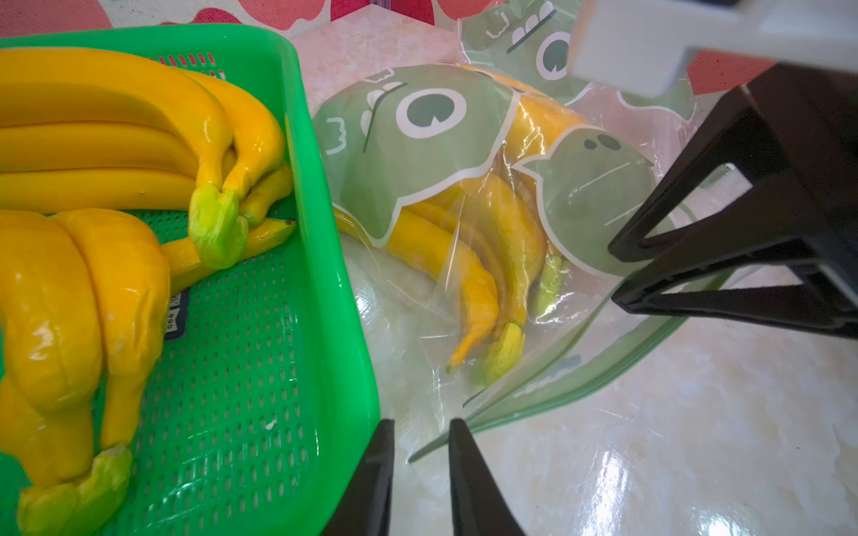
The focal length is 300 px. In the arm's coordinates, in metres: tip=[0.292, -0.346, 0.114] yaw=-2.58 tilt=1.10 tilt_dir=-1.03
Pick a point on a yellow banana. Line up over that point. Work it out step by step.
Yellow banana: pixel (117, 244)
Spot straight below the gripper: (417, 462)
Gap right in the image ≈ -0.164 m
Gap up in the image ≈ 0.087 m
Image right, in the arm's axes = (cos(yaw), sin(yaw)) = (cos(-2.58), sin(-2.58)) = (-0.846, -0.533)
Image up, in the arm's axes = (-sin(yaw), cos(yaw)) = (0.533, -0.846)
Move = gap right × image right + gap up × image up = -0.164 × (-0.846, -0.533) + 0.087 × (0.533, -0.846) = (0.185, 0.014) m
Target = tip + move = (0.292, -0.346) + (0.185, 0.014) = (0.477, -0.332) m
Distance to move = √(0.185² + 0.014²) = 0.186 m
Already lined up (within 0.02 m)? 0.186 ≥ 0.02, so no
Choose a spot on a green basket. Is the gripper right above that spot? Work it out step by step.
Green basket: pixel (260, 408)
Spot straight below the gripper: (417, 462)
Gap right in the image ≈ -0.096 m
Gap up in the image ≈ 0.025 m
Image right, in the arm's axes = (cos(yaw), sin(yaw)) = (cos(-2.58), sin(-2.58)) = (-0.846, -0.533)
Image up, in the arm's axes = (-sin(yaw), cos(yaw)) = (0.533, -0.846)
Move = gap right × image right + gap up × image up = -0.096 × (-0.846, -0.533) + 0.025 × (0.533, -0.846) = (0.095, 0.030) m
Target = tip + move = (0.292, -0.346) + (0.095, 0.030) = (0.387, -0.316) m
Distance to move = √(0.095² + 0.030²) = 0.100 m
Lined up (within 0.02 m)? 0.100 ≥ 0.02, so no
